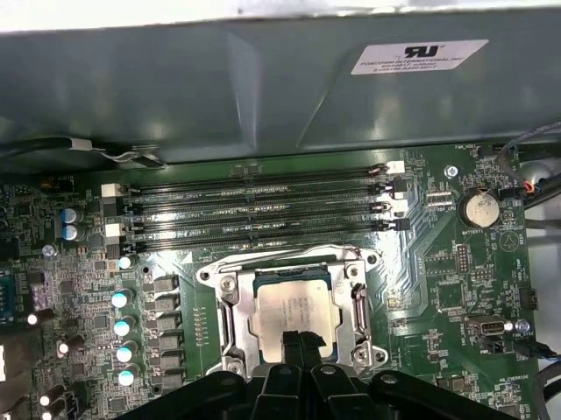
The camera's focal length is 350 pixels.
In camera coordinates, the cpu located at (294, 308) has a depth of 18.7 cm.
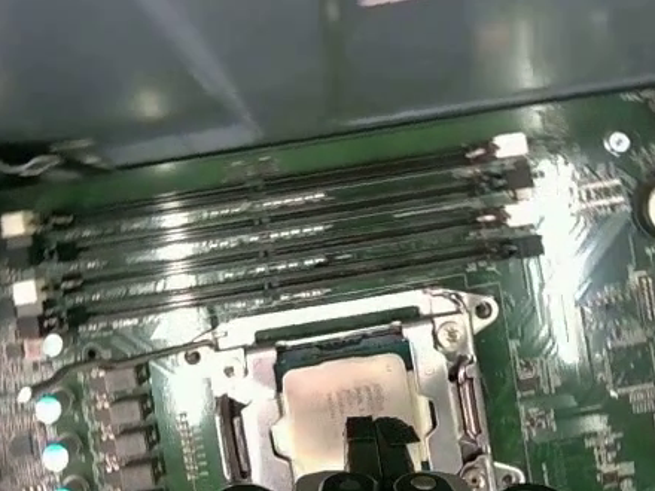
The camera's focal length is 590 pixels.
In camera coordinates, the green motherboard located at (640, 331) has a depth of 19.1 cm.
